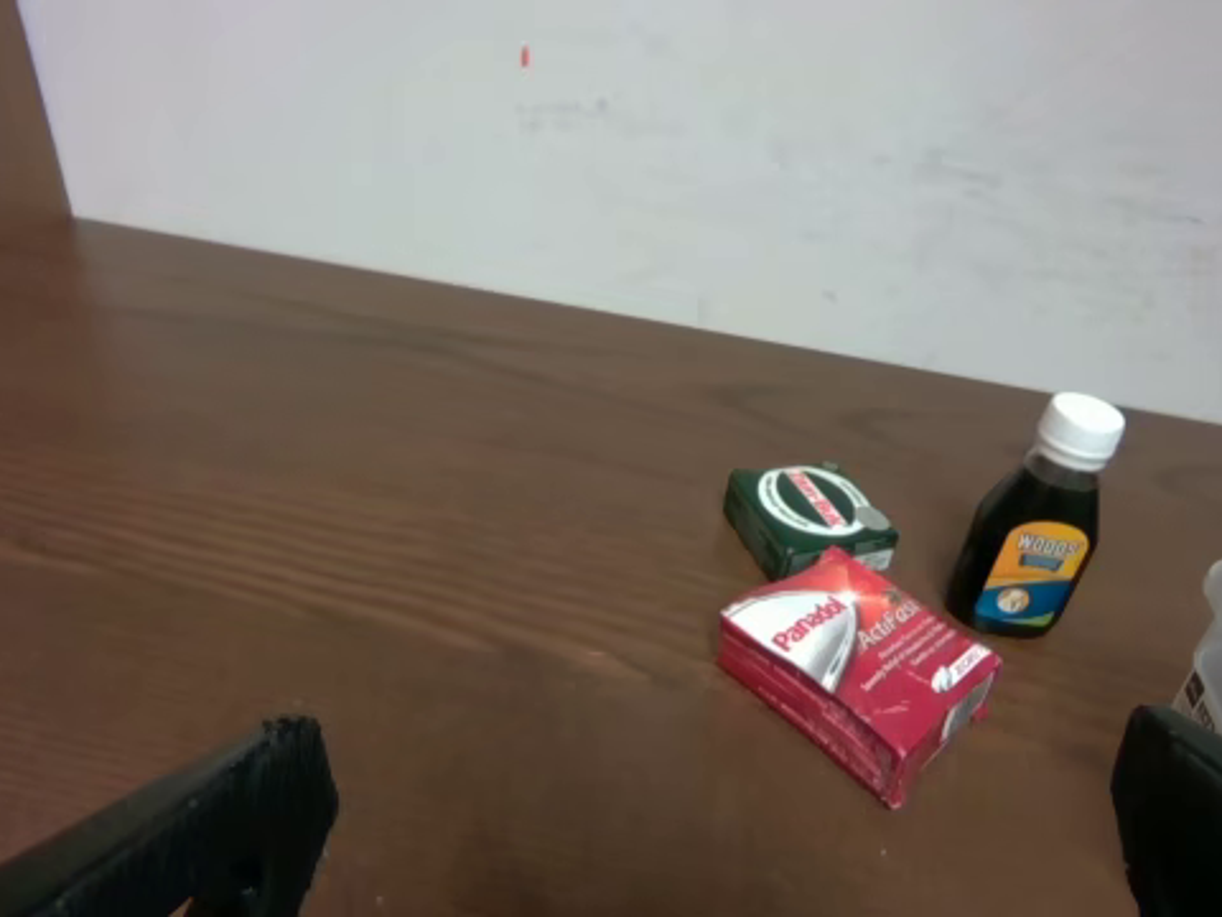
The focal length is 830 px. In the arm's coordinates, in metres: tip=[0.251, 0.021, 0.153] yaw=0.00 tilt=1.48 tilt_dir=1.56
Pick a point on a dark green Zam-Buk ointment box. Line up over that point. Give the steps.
Dark green Zam-Buk ointment box: pixel (803, 513)
Where the gripper would land: below the picture
Offset right in the picture ≈ 0.068 m
Offset up in the picture ≈ 0.255 m
Picture right, in the arm's axes = (cos(yaw), sin(yaw)) = (cos(0.00), sin(0.00)) = (1.000, 0.000)
Picture up, in the arm's axes = (-sin(yaw), cos(yaw)) = (0.000, 1.000)
Move = offset right * picture right + offset up * picture up = 0.068 * (1.000, 0.000) + 0.255 * (0.000, 1.000) = (0.068, 0.255) m
Target = tip + move = (0.251, 0.021) + (0.068, 0.255) = (0.319, 0.276) m
Distance to move = sqrt(0.068^2 + 0.255^2) = 0.264 m
Lined up before the move (within 0.02 m)? 0.264 >= 0.02, so no
